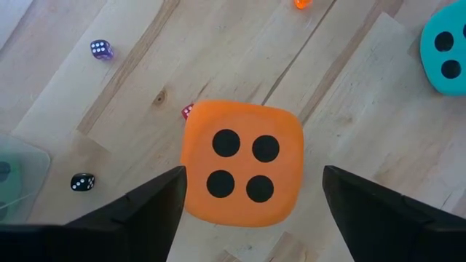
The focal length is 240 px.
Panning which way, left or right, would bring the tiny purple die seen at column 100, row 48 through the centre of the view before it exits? left
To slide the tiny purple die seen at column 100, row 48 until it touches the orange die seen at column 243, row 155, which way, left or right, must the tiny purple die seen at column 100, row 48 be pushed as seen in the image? right
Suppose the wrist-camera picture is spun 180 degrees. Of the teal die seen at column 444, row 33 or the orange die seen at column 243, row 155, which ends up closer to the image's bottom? the teal die
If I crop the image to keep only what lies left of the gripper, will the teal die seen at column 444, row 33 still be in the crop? no
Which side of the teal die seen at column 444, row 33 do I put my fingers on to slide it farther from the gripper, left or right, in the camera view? left
